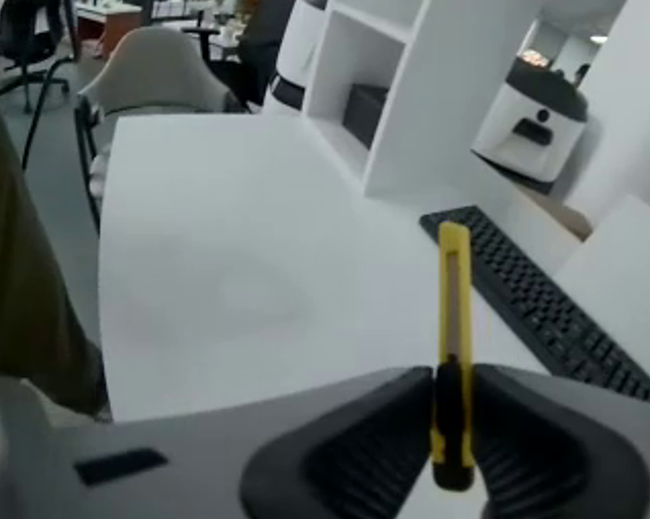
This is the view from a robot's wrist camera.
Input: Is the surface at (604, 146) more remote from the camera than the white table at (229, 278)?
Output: Yes
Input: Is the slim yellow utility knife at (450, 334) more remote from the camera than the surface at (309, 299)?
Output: No
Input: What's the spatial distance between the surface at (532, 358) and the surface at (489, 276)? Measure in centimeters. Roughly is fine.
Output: 12 cm
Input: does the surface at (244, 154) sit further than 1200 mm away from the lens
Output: No
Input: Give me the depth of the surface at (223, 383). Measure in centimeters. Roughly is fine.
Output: 27 cm
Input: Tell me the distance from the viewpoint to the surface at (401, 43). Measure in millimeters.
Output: 553 mm
